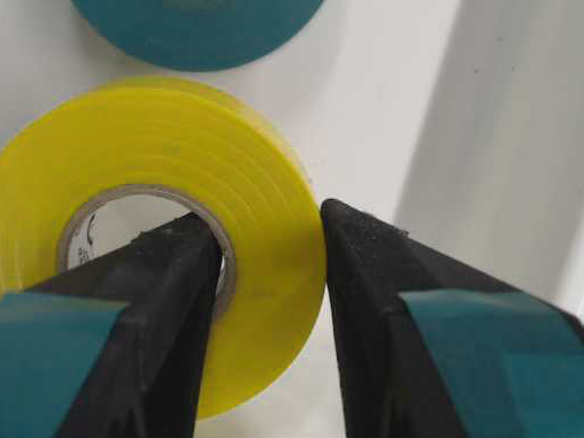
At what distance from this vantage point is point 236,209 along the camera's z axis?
12.4cm

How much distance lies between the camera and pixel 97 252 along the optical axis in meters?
0.139

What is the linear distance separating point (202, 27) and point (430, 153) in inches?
2.79

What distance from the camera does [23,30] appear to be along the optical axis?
0.642 feet

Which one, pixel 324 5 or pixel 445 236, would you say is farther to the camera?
pixel 324 5

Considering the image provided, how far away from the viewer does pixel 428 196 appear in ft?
0.669

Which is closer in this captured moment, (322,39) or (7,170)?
(7,170)

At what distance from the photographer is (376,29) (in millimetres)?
195

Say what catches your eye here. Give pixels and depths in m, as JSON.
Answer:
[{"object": "teal roll", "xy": [193, 7], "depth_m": 0.175}, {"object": "yellow tape roll", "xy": [78, 191], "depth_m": 0.121}]

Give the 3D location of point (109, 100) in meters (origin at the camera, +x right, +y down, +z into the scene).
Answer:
(-0.029, -0.019, 0.116)

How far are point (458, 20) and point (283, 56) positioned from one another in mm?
47

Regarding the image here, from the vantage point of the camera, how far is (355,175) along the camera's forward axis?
0.665ft

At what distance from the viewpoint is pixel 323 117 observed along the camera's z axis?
0.655 feet

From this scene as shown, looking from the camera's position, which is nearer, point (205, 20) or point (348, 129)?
point (205, 20)

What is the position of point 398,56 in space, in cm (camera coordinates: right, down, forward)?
(2.9, -4.4, 19.7)

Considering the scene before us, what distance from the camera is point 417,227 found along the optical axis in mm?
152

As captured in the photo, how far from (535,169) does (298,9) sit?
69 millimetres

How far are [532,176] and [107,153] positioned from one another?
10.7cm
